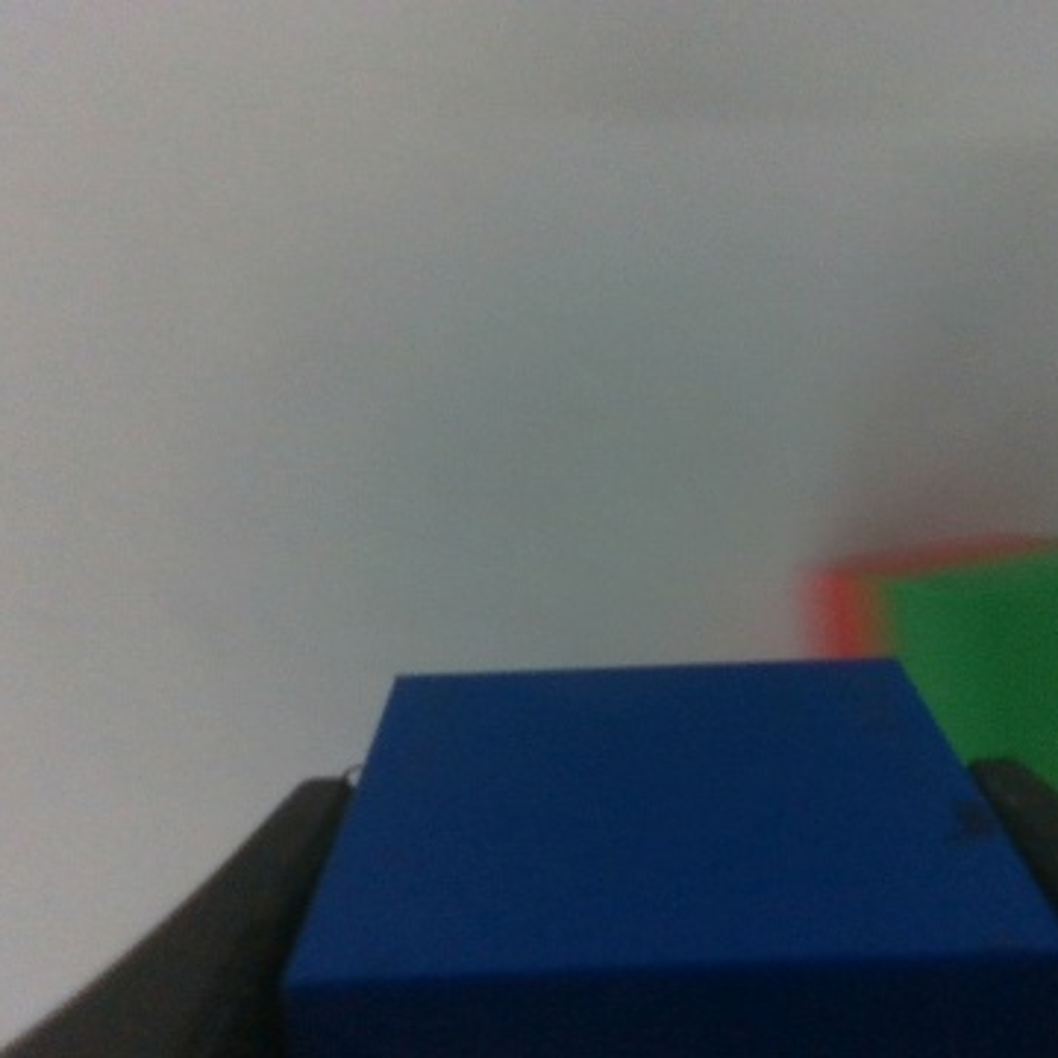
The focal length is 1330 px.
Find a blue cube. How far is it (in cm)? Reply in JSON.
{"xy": [674, 862], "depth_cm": 9.8}
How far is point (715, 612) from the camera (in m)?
0.304
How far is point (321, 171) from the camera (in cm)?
29.8
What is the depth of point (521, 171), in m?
0.300
